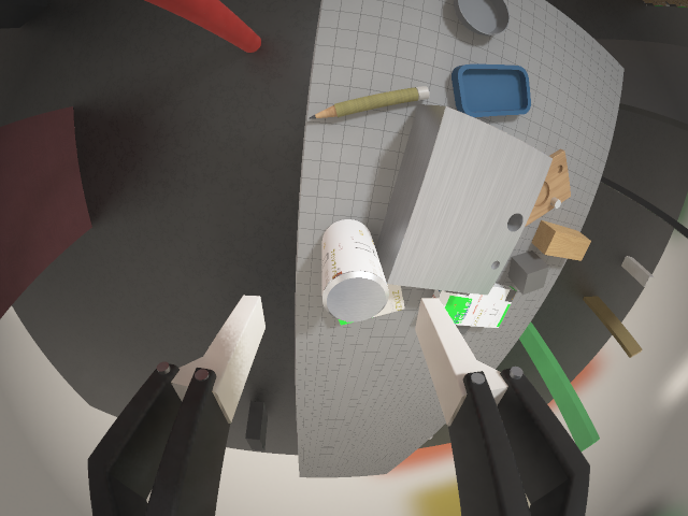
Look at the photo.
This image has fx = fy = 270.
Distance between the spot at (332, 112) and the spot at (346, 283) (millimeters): 179
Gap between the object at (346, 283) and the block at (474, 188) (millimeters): 9
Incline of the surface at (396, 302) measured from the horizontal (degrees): 0
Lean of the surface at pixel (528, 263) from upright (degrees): 0
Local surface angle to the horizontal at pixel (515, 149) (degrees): 0
